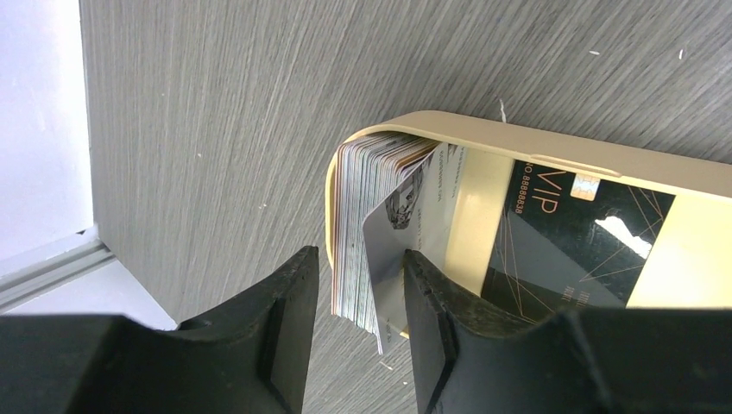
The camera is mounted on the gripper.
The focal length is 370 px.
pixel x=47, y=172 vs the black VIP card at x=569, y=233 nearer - the black VIP card at x=569, y=233
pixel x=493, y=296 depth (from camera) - 19.1 centimeters
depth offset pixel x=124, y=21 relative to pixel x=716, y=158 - 15.2 centimeters
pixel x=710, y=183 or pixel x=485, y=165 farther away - pixel x=485, y=165
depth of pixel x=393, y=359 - 26.2 centimeters
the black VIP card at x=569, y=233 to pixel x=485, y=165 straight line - 4.6 centimeters
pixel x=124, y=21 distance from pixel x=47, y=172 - 24.6 centimeters
